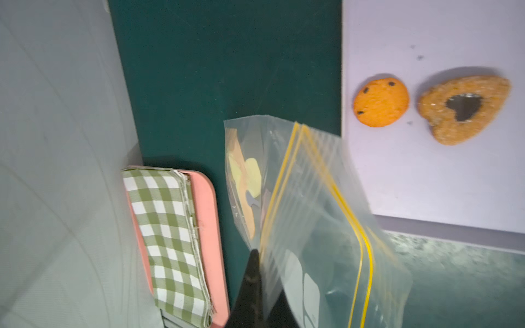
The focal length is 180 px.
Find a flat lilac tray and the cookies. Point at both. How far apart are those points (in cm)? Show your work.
Flat lilac tray: at (426, 184), depth: about 17.0 cm
Cookies: at (381, 102), depth: about 16.5 cm
Offset across the image: about 8.3 cm
Depth offset = 17.0 - 16.5 = 0.5 cm
Distance = sqrt(offset across the image^2 + depth offset^2) = sqrt(8.3^2 + 0.5^2) = 8.3 cm
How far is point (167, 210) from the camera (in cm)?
33.1
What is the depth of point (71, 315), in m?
0.309
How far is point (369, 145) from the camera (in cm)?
18.1
